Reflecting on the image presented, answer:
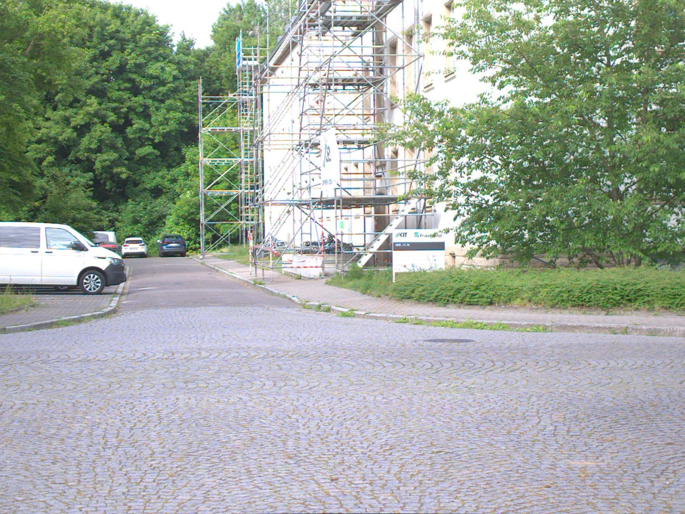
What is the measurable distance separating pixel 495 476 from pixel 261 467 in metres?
1.52

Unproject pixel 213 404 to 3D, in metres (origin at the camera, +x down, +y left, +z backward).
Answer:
(1.30, 1.15, -13.08)

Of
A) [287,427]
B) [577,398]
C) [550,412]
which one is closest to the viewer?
[287,427]

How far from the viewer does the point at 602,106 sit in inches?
1107

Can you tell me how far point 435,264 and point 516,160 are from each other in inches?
227

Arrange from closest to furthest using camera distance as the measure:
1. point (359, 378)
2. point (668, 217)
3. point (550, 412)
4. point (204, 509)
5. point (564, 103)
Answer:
point (204, 509), point (550, 412), point (359, 378), point (564, 103), point (668, 217)

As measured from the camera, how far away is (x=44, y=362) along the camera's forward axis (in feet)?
56.5

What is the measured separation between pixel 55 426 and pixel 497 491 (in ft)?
14.2

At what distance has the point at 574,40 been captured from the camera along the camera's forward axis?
28.3 metres

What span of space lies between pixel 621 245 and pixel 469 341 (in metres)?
8.33

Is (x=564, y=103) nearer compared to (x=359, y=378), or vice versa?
(x=359, y=378)

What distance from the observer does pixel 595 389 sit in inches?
563

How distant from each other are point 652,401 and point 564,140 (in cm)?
1607

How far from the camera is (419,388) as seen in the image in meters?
14.5

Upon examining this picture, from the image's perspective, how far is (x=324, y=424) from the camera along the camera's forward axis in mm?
11728

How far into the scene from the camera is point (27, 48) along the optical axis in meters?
67.2

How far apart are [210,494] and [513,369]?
778 cm

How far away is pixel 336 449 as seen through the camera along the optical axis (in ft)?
34.0

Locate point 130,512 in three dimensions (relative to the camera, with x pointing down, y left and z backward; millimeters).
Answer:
(1397, 1168, -8105)

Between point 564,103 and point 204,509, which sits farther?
point 564,103

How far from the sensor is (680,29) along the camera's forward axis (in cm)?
2867

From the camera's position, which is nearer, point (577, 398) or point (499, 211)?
point (577, 398)

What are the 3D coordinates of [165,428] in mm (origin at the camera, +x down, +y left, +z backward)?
(1343, 1391, -11542)
